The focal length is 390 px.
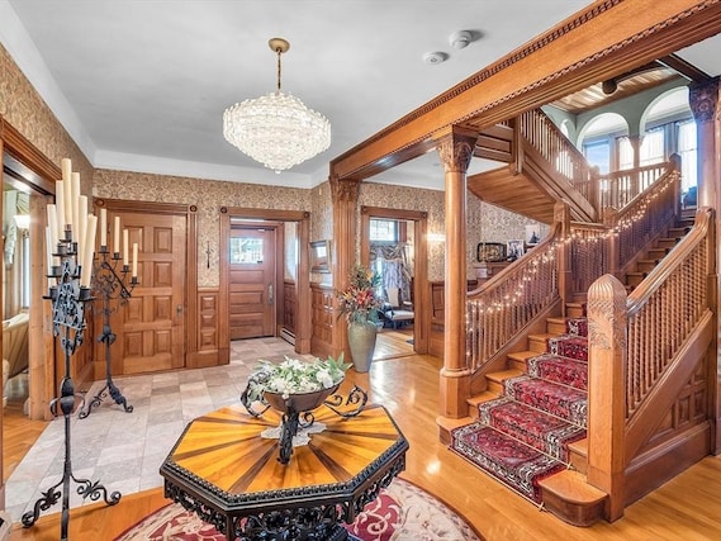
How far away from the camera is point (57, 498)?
2392mm

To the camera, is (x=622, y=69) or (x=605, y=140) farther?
(x=605, y=140)

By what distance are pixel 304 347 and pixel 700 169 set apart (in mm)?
5449

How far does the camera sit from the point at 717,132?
125 inches

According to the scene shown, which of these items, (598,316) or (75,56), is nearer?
(598,316)

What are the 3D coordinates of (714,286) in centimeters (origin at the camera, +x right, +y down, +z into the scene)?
(284, 13, 306)

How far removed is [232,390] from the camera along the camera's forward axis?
15.3 feet

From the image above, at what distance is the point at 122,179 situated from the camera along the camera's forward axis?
17.6 ft

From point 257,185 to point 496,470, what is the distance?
198 inches

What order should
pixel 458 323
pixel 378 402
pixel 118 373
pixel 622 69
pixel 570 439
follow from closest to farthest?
pixel 622 69 < pixel 570 439 < pixel 458 323 < pixel 378 402 < pixel 118 373

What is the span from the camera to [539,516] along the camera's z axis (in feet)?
7.66

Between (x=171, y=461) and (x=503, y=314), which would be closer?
(x=171, y=461)

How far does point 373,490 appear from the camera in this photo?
1.75 m

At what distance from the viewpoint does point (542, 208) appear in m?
5.95

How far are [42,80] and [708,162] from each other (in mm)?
5316

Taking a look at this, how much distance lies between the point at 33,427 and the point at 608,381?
466cm

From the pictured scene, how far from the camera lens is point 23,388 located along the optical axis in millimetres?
4751

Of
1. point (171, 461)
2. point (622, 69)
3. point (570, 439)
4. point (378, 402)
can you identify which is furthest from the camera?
point (378, 402)

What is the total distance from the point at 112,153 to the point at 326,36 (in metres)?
4.02

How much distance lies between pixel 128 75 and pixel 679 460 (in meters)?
5.06

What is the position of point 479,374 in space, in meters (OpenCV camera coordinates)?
(1.12, 0.98, 3.67)

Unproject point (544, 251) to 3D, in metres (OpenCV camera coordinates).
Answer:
(1.94, -0.20, 4.08)

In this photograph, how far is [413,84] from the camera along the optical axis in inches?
127
